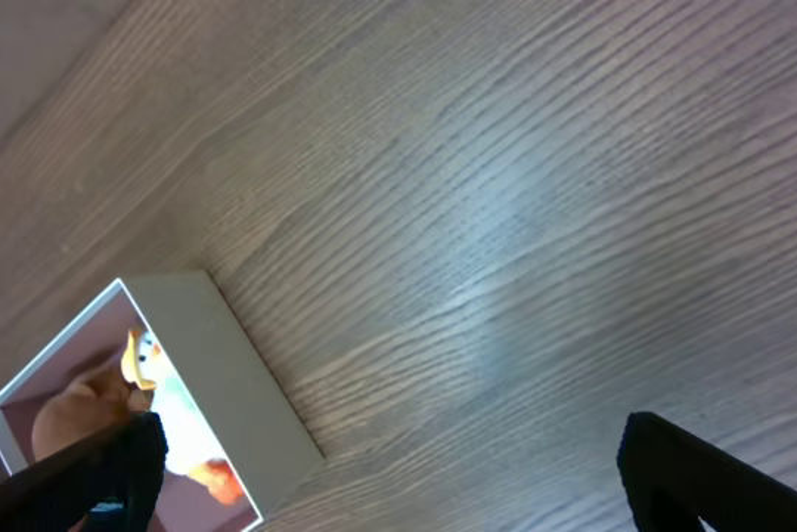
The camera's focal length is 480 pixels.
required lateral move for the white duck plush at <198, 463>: left
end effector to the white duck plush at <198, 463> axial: 184 mm
